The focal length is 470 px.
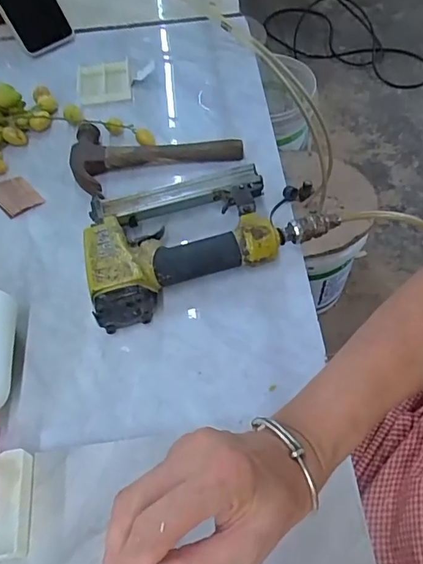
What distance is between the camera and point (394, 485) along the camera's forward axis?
0.342m

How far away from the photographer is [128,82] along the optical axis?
63.6 cm

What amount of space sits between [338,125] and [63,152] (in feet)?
4.136

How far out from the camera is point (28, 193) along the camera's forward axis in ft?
1.750

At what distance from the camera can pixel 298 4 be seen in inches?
73.25

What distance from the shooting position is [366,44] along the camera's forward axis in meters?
1.862

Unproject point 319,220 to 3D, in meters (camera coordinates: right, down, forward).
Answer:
(0.101, -0.058, 0.442)

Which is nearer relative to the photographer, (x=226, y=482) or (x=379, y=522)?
(x=226, y=482)

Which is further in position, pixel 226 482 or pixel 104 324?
pixel 104 324

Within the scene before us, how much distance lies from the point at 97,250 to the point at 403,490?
31.3cm

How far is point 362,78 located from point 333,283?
1052 millimetres

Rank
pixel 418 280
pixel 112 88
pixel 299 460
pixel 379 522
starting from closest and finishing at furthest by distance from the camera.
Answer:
pixel 299 460
pixel 418 280
pixel 379 522
pixel 112 88

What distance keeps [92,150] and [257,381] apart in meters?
0.321

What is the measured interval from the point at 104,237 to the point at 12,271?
112 millimetres

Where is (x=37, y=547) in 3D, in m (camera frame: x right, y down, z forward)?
(-0.120, 0.183, 0.319)

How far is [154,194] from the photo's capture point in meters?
0.480

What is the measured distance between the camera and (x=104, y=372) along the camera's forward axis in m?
0.405

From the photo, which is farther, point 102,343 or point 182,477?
point 102,343

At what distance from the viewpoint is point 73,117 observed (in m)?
0.581

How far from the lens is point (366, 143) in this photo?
5.160 ft

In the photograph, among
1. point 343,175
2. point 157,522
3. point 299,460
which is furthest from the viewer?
point 343,175

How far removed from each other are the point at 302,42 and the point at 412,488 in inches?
70.01

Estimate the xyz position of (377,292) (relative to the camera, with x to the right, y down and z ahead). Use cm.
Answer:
(43.4, 2.8, 121.1)
